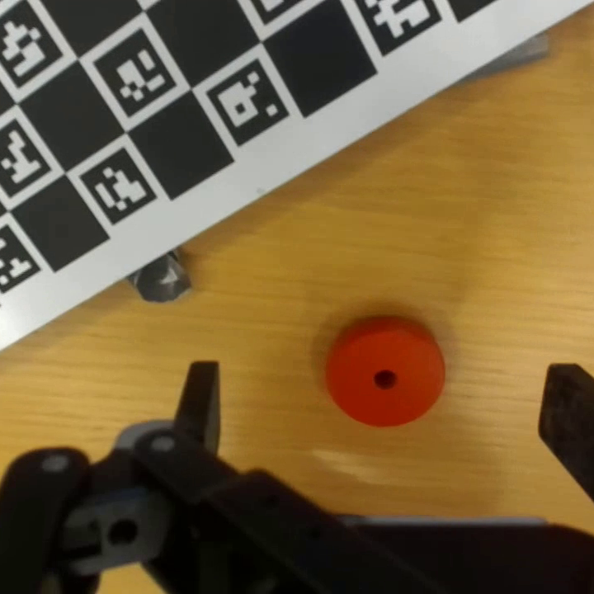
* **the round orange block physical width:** 37 mm
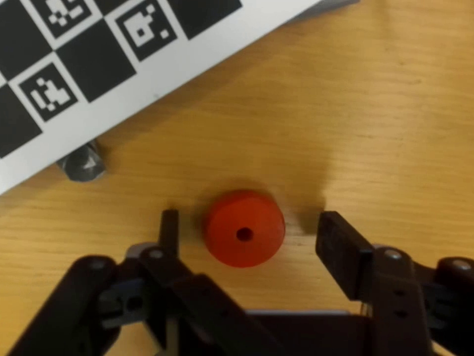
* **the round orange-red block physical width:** 36 mm
